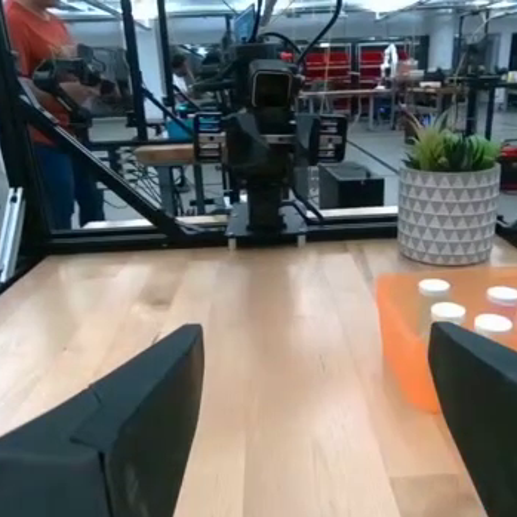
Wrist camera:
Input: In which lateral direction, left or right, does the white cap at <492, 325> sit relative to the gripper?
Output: Right.
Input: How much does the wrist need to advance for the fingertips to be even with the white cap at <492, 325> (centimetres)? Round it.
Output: 24 centimetres.
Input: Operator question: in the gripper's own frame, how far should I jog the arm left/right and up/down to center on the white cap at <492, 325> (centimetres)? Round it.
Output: Right: 15 centimetres, down: 12 centimetres.
